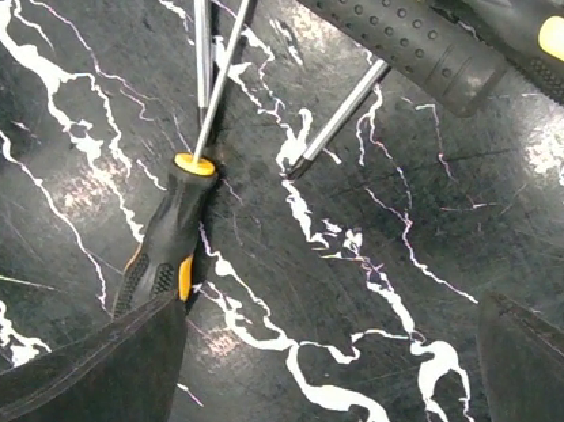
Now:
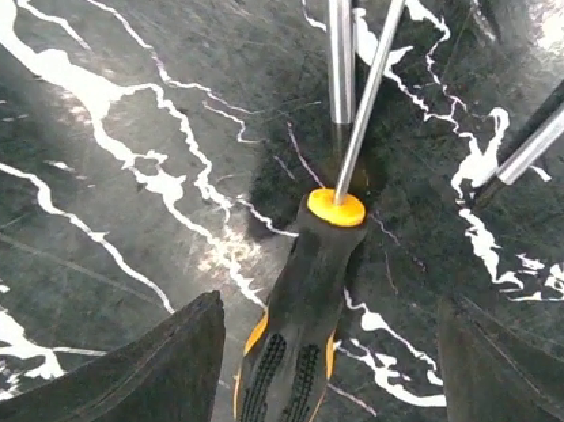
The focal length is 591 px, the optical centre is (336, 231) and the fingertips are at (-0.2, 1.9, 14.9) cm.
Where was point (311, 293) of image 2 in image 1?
[171, 222]
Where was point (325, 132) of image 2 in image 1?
[195, 116]
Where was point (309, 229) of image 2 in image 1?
[172, 175]
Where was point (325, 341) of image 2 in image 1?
[179, 263]
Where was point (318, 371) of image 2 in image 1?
[171, 285]
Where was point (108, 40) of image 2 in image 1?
[65, 42]
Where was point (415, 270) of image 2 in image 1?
[254, 227]
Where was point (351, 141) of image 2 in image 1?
[206, 117]
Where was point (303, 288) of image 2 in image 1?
[165, 218]
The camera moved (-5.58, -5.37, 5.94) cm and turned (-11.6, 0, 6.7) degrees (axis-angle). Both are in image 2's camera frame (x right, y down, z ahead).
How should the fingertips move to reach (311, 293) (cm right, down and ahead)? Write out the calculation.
Same point in image 1: (171, 222)
Lens distortion: small
With the camera's turn undone = (171, 222) rotated by (11.6, 0, -6.7) degrees = (161, 121)
Disparity in y = 121 - 293 = -172 px
Pixels from centre = 121 - 231 = -110 px
Depth = (focal length · move down - pixels from centre · move ahead) / disparity = (591 · (-5.37) - (-110) · 5.94) / (-172) = (-3173.67 - (-653.4)) / (-172) = -2520.27 / (-172) = 14.7 cm
Right of the camera = (x - centre x) · depth / focal length = (311 - 336) · 14.7 / 591 = -0.6 cm
Down from the camera = (y - centre y) · depth / focal length = (293 - 231) · 14.7 / 591 = 1.5 cm
From the fingertips = (right, down, depth) - fingertips = (-0.6, 1.5, 14.7) - (-0.2, 1.9, 14.9) = (-0.4, -0.4, -0.2) cm
Between the fingers? yes
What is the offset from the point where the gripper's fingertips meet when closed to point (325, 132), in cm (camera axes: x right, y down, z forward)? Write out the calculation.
Same point in image 1: (195, 116)
Lens distortion: small
With the camera's turn undone = (195, 116) rotated by (11.6, 0, -6.7) degrees = (166, 4)
Disparity in x = 166 - 325 = -159 px
Pixels from centre = 166 - 336 = -170 px
Depth = (focal length · move right - pixels from centre · move ahead) / disparity = (591 · (-5.58) - (-170) · 5.94) / (-159) = (-3297.78 - (-1009.8)) / (-159) = -2287.98 / (-159) = 14.4 cm
Right of the camera = (x - centre x) · depth / focal length = (325 - 336) · 14.4 / 591 = -0.3 cm
Down from the camera = (y - centre y) · depth / focal length = (132 - 231) · 14.4 / 591 = -2.4 cm
From the fingertips = (right, down, depth) - fingertips = (-0.3, -2.4, 14.4) - (-0.2, 1.9, 14.9) = (-0.1, -4.3, -0.5) cm
Between the fingers? no
